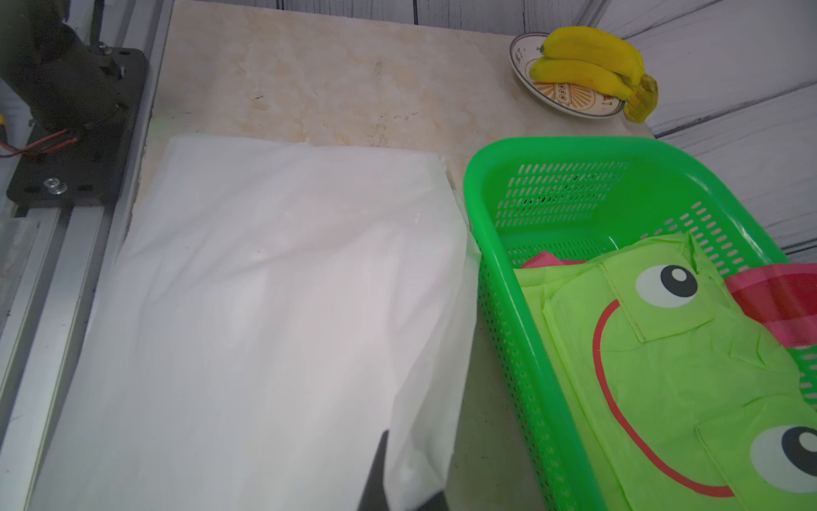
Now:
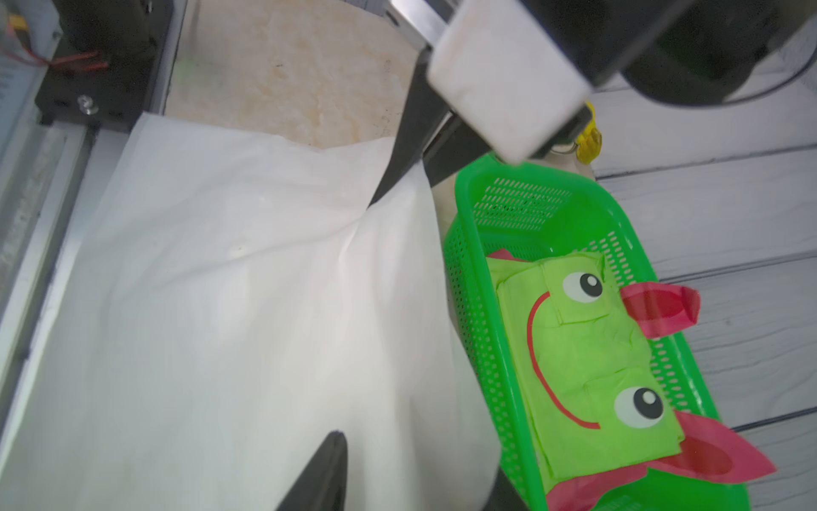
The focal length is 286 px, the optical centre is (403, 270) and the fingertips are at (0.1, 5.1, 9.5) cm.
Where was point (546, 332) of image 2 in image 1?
[622, 357]
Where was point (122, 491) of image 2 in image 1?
out of view
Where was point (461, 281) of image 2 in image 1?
[491, 307]
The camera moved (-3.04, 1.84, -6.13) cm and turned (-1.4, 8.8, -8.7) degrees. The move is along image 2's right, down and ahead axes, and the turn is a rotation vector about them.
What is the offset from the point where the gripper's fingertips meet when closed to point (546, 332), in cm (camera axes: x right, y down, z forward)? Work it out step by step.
Match in image 1: (622, 357)
Lens distortion: small
Corrected for the turn = (622, 357) rotated by (1.4, -8.8, 8.7) degrees = (545, 368)
Shift in y = 368 - 332 = 36 px
Pixels from centre = 368 - 270 = 98 px
Depth = (focal length · move down - pixels from centre · move ahead) / shift = (286 · 1.84 - 98 · (-6.13)) / 36 = (526.24 - (-600.74)) / 36 = 1126.98 / 36 = 31.3 cm
Right of the camera ≈ 15.7 cm
Down from the camera ≈ 6.3 cm
Offset = (right, down, depth) - fingertips = (15.7, 6.3, 31.3) - (0.1, 5.1, 9.5) = (15.6, 1.2, 21.8) cm
Between the fingers? no
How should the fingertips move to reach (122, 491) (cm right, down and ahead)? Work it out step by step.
Match in image 1: out of view, so can't triangulate
Depth ≈ 18.1 cm
Right of the camera ≈ -17.9 cm
Down from the camera ≈ 13.0 cm
Offset = (right, down, depth) - fingertips = (-17.9, 13.0, 18.1) - (0.1, 5.1, 9.5) = (-18.0, 7.9, 8.6) cm
Between the fingers? no
